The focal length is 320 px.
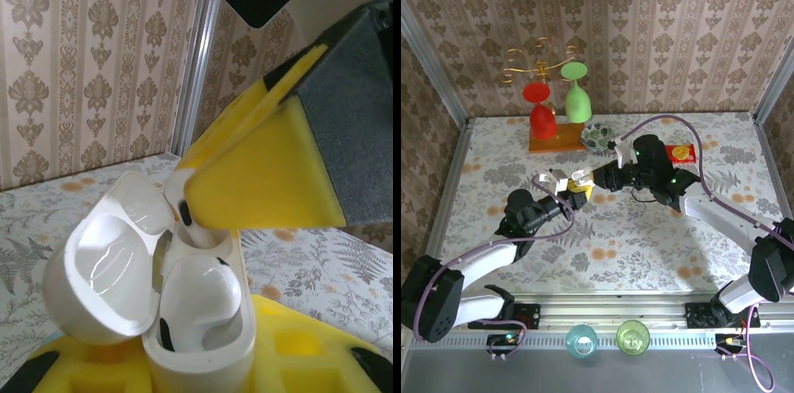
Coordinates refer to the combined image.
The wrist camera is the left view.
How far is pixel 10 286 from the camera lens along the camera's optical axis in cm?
36.6

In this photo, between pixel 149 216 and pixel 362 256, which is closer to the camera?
pixel 149 216

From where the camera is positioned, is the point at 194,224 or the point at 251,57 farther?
the point at 251,57

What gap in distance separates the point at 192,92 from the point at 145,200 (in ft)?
2.595

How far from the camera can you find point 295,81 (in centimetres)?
8.2

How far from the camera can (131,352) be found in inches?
2.37

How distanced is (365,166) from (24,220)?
50.4cm

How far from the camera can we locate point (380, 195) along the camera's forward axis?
82 millimetres

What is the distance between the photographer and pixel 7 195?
0.530 m

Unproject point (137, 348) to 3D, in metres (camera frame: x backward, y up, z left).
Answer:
(-0.061, -0.029, 0.011)

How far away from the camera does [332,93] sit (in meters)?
0.076

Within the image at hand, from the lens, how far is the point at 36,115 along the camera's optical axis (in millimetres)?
552

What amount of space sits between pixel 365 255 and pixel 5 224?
618 millimetres

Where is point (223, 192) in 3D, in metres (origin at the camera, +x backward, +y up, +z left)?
(-0.085, 0.001, -0.007)

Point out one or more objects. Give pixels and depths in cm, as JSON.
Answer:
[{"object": "open charging case", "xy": [204, 370], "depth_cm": 5.0}]

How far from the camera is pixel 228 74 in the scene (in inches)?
31.26

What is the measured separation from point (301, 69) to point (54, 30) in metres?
0.553
